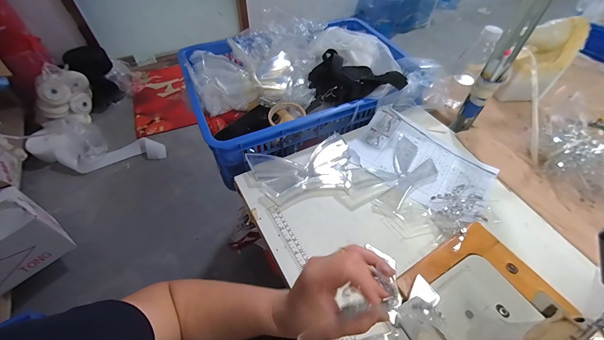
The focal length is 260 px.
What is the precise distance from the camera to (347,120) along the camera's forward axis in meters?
0.646

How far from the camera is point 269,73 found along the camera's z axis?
2.092 ft

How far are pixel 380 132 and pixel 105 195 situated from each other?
1.373 metres

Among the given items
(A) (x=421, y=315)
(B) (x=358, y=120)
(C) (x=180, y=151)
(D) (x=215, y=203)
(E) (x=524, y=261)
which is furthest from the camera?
(C) (x=180, y=151)

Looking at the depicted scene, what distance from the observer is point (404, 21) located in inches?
87.85

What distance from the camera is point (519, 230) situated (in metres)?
0.473

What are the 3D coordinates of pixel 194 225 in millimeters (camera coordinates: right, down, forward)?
(-493, 257, 1203)

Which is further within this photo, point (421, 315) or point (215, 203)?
point (215, 203)

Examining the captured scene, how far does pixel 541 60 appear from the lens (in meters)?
0.667

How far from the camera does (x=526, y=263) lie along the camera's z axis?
0.419 metres

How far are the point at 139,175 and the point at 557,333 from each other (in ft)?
5.154

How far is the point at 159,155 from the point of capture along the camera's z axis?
4.697 ft

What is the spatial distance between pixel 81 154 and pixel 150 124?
377 millimetres

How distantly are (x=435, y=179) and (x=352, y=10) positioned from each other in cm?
227.9

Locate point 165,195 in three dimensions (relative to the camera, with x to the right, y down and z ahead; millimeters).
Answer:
(-670, 123, 1281)

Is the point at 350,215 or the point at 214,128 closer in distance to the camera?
the point at 350,215

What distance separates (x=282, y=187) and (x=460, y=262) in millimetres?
327

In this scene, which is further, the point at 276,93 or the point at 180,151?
the point at 180,151

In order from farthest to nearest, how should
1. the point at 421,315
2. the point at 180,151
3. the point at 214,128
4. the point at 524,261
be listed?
the point at 180,151
the point at 214,128
the point at 524,261
the point at 421,315

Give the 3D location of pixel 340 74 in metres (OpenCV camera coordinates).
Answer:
(0.088, -0.220, 0.605)

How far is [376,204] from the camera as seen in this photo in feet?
1.655

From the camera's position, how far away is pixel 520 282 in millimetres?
397

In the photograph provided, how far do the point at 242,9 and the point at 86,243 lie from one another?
176.7cm
